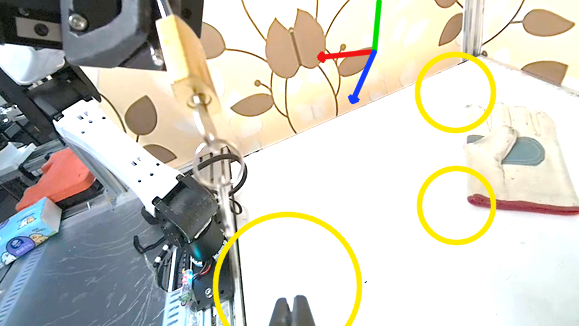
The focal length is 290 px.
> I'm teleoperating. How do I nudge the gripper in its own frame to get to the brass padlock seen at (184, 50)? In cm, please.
3.2 cm left, 7.3 cm up, 3.0 cm forward
